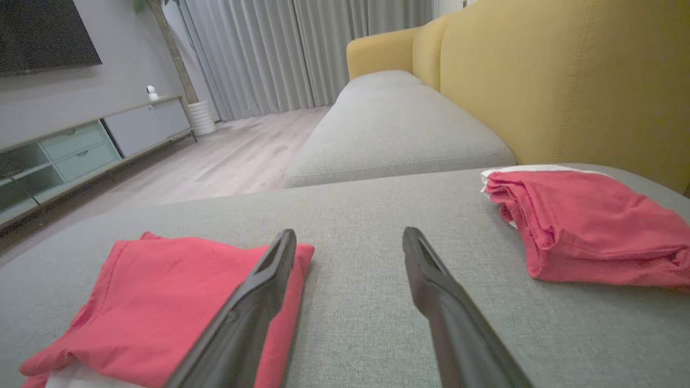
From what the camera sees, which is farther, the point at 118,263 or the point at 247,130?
the point at 247,130

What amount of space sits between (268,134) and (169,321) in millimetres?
2632

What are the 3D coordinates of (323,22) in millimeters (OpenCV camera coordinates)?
(-260, -2296, 3117)

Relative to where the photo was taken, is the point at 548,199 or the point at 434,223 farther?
the point at 434,223

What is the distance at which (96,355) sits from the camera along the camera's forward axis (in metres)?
0.176

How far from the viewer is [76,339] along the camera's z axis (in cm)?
19.3

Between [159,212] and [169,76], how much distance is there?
3.358 meters

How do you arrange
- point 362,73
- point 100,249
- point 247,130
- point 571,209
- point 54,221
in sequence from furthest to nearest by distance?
point 247,130 → point 362,73 → point 54,221 → point 100,249 → point 571,209

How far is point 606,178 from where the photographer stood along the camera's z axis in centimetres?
27.6

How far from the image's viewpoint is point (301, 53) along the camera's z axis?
130.59 inches

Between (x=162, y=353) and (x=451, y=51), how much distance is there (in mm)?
1387

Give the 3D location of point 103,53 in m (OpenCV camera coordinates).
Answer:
(-2.117, -1.420, 2.202)

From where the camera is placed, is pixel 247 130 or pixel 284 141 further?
pixel 247 130

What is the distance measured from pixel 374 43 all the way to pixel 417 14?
3.494 feet

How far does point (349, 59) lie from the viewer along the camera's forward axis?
257.3cm

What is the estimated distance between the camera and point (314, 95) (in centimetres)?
356.3

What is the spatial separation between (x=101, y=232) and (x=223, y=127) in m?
3.358

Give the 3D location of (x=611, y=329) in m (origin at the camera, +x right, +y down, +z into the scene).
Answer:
(0.184, 0.079, 0.174)

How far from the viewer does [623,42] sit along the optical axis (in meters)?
0.381

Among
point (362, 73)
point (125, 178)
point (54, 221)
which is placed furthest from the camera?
point (362, 73)

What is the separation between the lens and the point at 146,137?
2240 millimetres

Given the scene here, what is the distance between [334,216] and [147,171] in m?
2.529

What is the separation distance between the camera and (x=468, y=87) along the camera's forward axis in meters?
0.929
